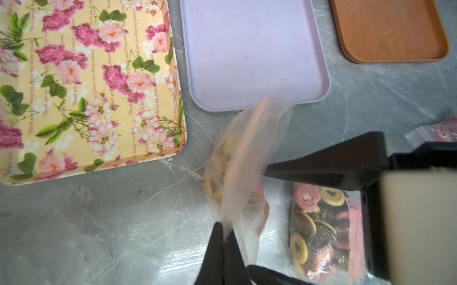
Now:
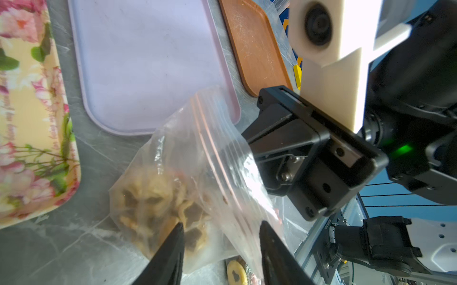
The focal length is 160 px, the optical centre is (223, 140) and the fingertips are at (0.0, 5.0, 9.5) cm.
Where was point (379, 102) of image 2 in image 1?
out of view
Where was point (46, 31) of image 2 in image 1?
[170, 43]
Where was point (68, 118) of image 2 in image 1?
[181, 100]
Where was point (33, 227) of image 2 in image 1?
[166, 163]
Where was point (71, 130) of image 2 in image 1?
[182, 108]
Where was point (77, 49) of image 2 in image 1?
[186, 50]
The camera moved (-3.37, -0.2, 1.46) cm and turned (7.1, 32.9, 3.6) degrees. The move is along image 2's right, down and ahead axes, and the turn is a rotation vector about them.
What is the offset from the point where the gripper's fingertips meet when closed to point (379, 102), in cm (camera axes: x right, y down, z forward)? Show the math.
In image 1: out of view, so can't triangulate
Depth ~ 14.0 cm
Right of the camera ~ 13.6 cm
Down from the camera ~ -3.1 cm
Offset = (right, down, depth) - fingertips = (13.6, -3.1, 14.0) - (0.0, 5.0, 9.5) = (13.6, -8.1, 4.5) cm
Would the fingertips close on that exact spot? no
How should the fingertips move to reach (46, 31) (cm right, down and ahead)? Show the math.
In image 1: (170, 43)
Lens distortion: small, but non-square pixels can throw off triangulation
Depth ~ 14.8 cm
Right of the camera ~ -16.4 cm
Down from the camera ~ -9.5 cm
Offset = (right, down, depth) - fingertips = (-16.4, -9.5, 14.8) - (0.0, 5.0, 9.5) = (-16.4, -14.5, 5.3) cm
Would the fingertips close on that exact spot? no
